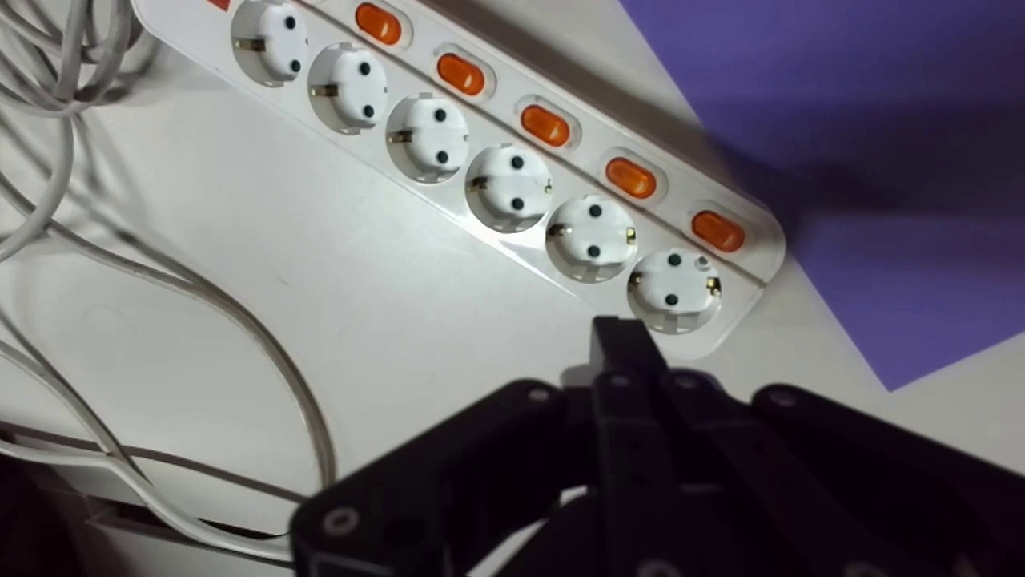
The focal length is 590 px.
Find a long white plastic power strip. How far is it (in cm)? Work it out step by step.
Pixel: (268, 42)
Opposite edges: (419, 195), (504, 54)
Apparent size = sqrt((504 - 419)^2 + (195 - 54)^2) = 165 px
True size ≈ 7.1 cm
Depth = focal length * true size / apparent size = 590 * 7.1 / 165 = 25.4 cm
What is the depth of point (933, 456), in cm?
10.3
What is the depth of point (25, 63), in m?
0.340
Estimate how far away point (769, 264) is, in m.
0.242
